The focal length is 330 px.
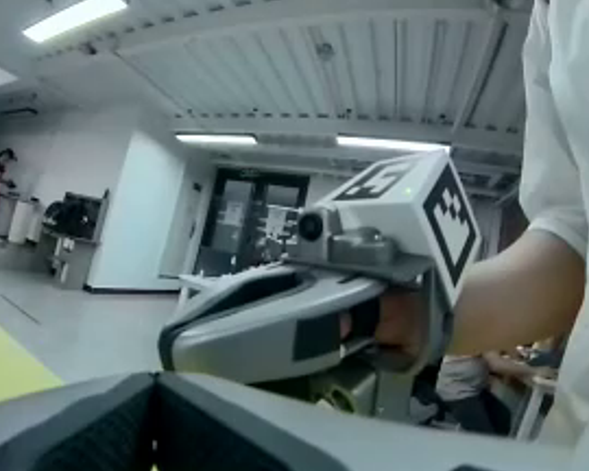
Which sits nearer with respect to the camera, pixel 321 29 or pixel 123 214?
pixel 321 29

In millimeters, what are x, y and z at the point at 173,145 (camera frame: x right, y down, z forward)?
(-1515, -1202, 4013)

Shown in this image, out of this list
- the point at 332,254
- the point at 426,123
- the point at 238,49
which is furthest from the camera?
the point at 426,123

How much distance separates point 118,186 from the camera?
341.4 cm

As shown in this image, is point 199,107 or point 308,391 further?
point 199,107

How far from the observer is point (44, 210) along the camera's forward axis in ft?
10.938

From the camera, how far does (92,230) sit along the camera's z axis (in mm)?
3318

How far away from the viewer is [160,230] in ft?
13.346

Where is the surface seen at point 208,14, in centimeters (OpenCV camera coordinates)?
(-51.7, -165.8, 212.9)

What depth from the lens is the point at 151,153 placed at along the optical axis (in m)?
3.741

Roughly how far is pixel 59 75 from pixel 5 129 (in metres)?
1.822

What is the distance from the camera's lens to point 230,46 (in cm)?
253.8

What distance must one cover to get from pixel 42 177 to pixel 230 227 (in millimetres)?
2728

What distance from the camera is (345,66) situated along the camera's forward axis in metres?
2.752

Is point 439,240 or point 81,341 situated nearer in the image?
point 439,240

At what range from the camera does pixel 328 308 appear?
152 millimetres

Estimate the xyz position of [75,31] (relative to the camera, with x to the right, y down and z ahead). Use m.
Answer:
(-1.838, -1.930, 2.218)

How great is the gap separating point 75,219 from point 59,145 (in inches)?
45.62

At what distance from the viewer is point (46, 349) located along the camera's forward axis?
1.761 metres

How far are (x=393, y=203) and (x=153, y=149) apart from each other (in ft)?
13.555

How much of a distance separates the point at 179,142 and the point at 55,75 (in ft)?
6.009

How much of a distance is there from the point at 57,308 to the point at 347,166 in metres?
3.888

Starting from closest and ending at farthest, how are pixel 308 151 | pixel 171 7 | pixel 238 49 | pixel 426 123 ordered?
pixel 171 7 < pixel 238 49 < pixel 426 123 < pixel 308 151
